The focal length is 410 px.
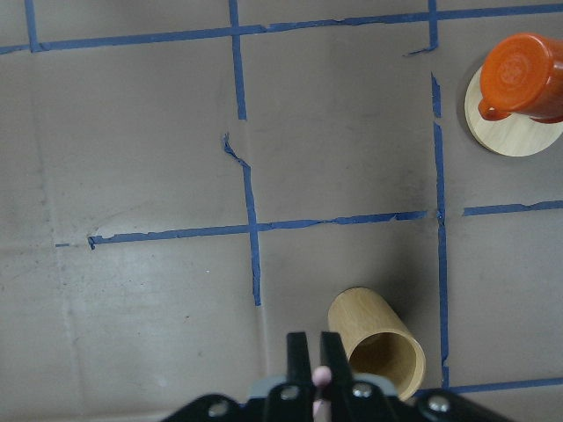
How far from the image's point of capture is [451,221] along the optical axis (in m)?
0.51

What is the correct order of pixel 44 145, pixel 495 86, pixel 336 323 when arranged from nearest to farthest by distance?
pixel 495 86, pixel 336 323, pixel 44 145

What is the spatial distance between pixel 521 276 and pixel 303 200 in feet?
0.97

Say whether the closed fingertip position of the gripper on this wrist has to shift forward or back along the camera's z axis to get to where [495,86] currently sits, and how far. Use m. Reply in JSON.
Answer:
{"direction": "forward", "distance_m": 0.202}

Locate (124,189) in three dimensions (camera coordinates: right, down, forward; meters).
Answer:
(-0.201, -0.023, 0.503)

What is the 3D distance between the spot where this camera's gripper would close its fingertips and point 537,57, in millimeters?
314

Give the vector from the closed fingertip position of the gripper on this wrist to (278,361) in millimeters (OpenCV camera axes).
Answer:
(-22, 141, 372)

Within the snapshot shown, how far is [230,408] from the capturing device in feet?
0.34

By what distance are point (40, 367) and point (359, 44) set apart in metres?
0.58

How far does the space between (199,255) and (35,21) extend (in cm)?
34.0

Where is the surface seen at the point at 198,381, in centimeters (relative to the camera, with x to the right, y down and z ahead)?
(-11.6, 22.8, 53.4)

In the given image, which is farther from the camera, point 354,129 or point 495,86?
point 354,129

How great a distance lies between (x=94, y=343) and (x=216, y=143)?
0.30 m

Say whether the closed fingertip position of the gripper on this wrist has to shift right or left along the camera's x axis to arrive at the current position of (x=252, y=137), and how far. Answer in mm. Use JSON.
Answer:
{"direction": "left", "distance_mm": 52}

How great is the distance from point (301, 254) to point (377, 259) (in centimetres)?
9.7

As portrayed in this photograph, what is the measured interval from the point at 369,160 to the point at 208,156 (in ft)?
0.65

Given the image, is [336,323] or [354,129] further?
[354,129]

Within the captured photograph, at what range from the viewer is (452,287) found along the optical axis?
1.710 feet

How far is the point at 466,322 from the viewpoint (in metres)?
0.53

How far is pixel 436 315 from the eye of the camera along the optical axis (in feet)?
1.72

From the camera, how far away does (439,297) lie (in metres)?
0.52

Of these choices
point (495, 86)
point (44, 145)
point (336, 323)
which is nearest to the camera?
point (495, 86)

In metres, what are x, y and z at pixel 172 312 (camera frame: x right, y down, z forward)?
(-0.146, 0.134, 0.522)

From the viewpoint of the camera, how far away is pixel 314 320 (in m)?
0.53

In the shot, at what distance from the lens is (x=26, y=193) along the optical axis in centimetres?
50.3

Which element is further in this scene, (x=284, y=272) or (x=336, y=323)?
(x=284, y=272)

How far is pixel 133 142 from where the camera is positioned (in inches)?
19.56
